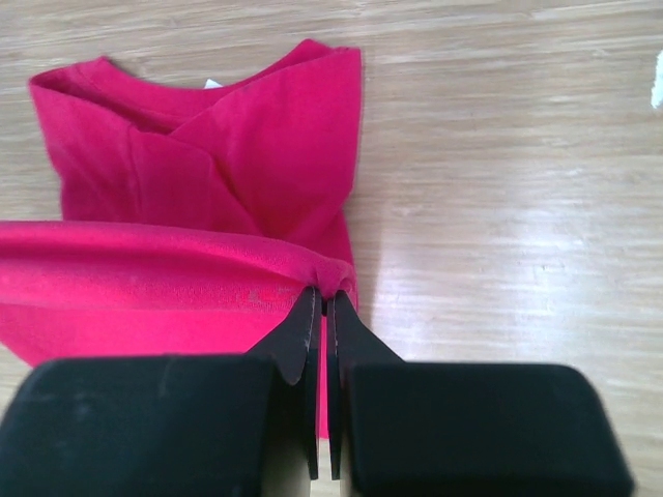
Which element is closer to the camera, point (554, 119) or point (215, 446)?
point (215, 446)

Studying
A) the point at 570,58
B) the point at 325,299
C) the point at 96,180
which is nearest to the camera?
the point at 325,299

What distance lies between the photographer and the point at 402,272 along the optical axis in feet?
0.868

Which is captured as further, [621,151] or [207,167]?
[207,167]

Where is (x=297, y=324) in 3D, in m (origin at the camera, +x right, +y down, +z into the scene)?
(-0.009, 0.019, 0.103)

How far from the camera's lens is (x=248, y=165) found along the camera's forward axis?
25.9 cm

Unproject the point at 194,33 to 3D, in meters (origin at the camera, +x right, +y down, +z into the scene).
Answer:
(-0.089, -0.138, 0.259)

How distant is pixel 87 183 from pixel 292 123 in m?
0.163

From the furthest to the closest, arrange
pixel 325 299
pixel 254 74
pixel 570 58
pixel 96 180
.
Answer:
1. pixel 96 180
2. pixel 254 74
3. pixel 570 58
4. pixel 325 299

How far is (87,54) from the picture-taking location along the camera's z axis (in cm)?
27.9

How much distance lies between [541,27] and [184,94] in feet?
0.707

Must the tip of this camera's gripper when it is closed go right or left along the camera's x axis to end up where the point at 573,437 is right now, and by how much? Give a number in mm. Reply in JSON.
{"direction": "right", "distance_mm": 21}

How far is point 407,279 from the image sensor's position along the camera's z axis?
26.5 cm

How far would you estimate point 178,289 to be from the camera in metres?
0.173

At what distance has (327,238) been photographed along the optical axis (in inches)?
10.29

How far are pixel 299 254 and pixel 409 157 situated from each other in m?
0.121

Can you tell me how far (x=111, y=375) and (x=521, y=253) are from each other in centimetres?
25.0

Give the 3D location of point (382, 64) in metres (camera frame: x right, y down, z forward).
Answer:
(0.029, -0.108, 0.239)

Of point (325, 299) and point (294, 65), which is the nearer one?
point (325, 299)

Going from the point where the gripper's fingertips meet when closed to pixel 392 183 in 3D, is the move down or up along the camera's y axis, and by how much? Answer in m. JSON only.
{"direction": "up", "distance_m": 0.058}

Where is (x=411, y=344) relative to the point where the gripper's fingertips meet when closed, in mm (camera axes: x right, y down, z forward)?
(56, 47, 125)

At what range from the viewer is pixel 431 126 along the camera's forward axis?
9.46 inches

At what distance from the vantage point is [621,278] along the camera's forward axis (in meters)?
0.236

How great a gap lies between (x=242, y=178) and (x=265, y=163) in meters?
0.018

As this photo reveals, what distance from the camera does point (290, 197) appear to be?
261 millimetres

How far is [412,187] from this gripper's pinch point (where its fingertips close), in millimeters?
127

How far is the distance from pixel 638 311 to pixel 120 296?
28.3cm
